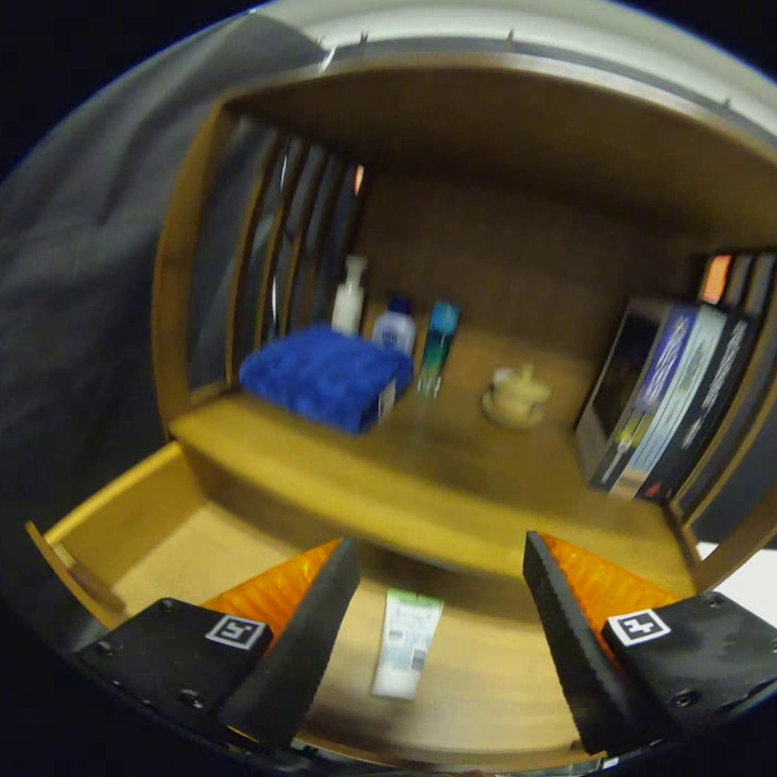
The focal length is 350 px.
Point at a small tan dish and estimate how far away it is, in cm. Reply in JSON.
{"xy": [516, 396], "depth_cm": 48.4}
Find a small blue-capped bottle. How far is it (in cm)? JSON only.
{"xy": [396, 324], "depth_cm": 53.0}
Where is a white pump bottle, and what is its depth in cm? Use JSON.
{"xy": [350, 294], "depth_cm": 52.4}
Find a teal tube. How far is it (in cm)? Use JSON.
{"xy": [439, 342], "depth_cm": 52.0}
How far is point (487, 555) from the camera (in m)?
0.256
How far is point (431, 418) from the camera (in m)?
0.458
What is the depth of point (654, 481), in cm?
35.3
